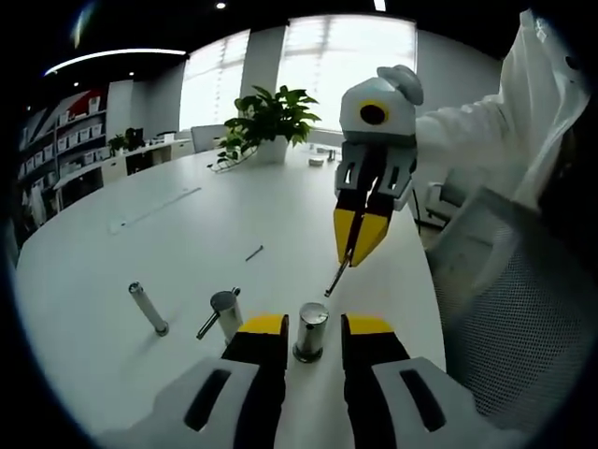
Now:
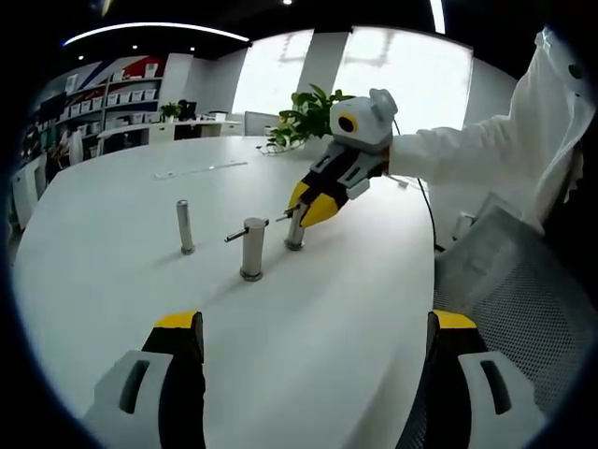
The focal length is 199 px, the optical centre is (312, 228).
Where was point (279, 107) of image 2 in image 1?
[224, 116]
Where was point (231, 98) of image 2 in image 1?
[176, 116]
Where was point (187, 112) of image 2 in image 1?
[135, 140]
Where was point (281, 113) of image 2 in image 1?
[227, 123]
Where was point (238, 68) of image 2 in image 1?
[179, 84]
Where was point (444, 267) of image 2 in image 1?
[437, 259]
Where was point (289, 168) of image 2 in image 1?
[245, 182]
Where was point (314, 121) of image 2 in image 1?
[263, 124]
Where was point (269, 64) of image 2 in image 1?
[209, 73]
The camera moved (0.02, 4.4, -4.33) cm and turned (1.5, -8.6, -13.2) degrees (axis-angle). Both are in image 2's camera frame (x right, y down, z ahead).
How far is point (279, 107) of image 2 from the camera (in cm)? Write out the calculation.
In image 1: (224, 116)
Lens distortion: too large to triangulate
Depth ≈ 292.2 cm
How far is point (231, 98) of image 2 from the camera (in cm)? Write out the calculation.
In image 1: (176, 116)
Lens distortion: too large to triangulate
Depth ≈ 343.4 cm
